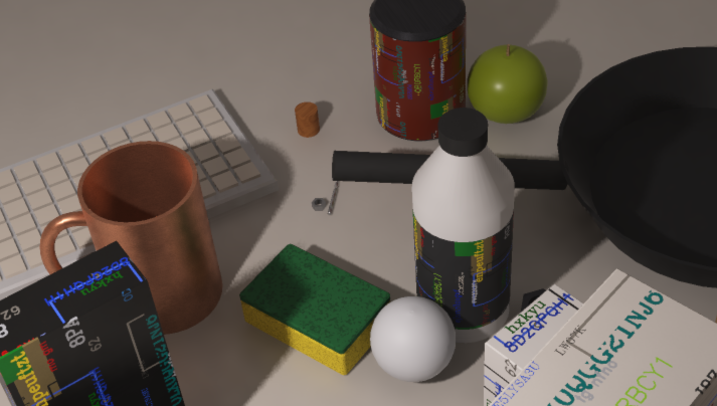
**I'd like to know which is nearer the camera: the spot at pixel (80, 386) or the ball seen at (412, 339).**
The spot at pixel (80, 386).

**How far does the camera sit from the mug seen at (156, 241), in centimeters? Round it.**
Around 77 cm.

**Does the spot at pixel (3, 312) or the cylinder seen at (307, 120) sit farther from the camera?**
The cylinder seen at (307, 120).

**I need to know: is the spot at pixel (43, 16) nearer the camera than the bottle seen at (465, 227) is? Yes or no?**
No.

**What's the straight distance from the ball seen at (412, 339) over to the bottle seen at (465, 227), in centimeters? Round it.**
Around 8 cm.

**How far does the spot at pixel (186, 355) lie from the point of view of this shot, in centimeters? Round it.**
Around 82 cm.

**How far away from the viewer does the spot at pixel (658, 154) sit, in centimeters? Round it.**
Around 92 cm.

